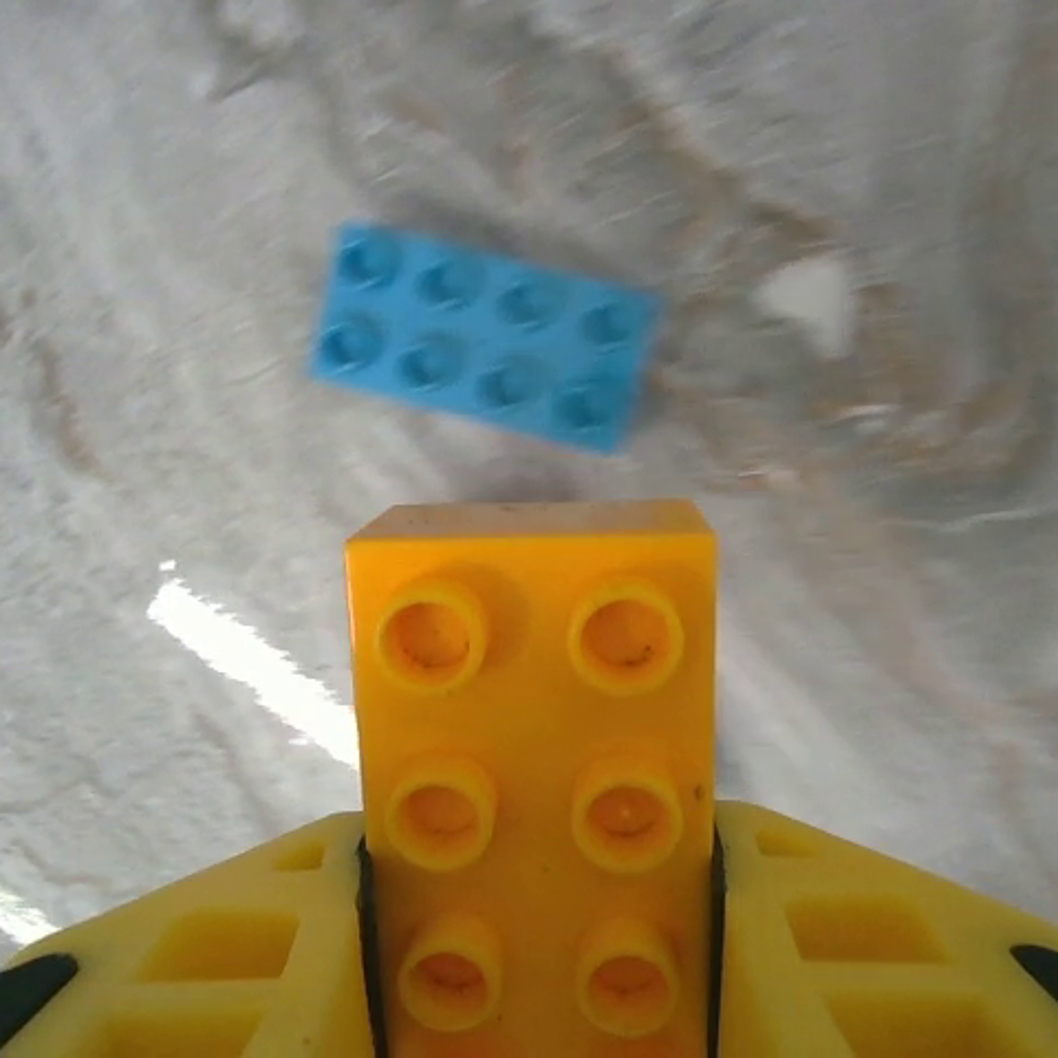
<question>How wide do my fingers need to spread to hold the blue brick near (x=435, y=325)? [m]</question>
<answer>0.031 m</answer>
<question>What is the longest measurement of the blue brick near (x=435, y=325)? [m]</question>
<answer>0.063 m</answer>
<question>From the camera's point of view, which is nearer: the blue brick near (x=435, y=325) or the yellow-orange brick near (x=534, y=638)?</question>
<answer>the yellow-orange brick</answer>
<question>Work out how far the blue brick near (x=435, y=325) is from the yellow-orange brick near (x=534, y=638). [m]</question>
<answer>0.105 m</answer>
